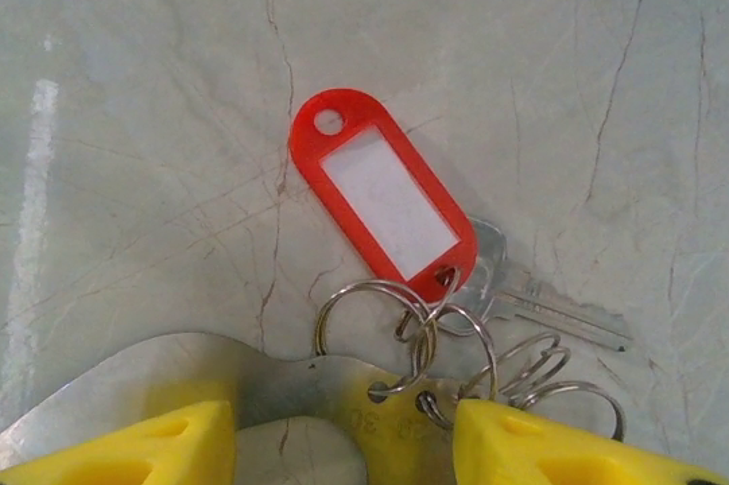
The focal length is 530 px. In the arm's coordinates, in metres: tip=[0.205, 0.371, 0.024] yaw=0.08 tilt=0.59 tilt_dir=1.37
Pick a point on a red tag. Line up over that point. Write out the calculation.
Red tag: pixel (391, 206)
Where the gripper would land: (333, 413)
Error right in the picture ≈ 0.012 m
Error up in the picture ≈ 0.041 m
Picture right, in the arm's axes = (cos(yaw), sin(yaw)) = (cos(0.08), sin(0.08)) = (0.997, 0.080)
Picture up, in the arm's axes = (-sin(yaw), cos(yaw)) = (-0.080, 0.997)
Move = error right × picture right + error up × picture up = 0.012 × (0.997, 0.080) + 0.041 × (-0.080, 0.997) = (0.009, 0.042) m
Target = tip + move = (0.205, 0.371) + (0.009, 0.042) = (0.214, 0.413) m
Distance to move = √(0.009² + 0.042²) = 0.043 m
Lined up before the move (within 0.02 m)? 0.043 ≥ 0.02, so no
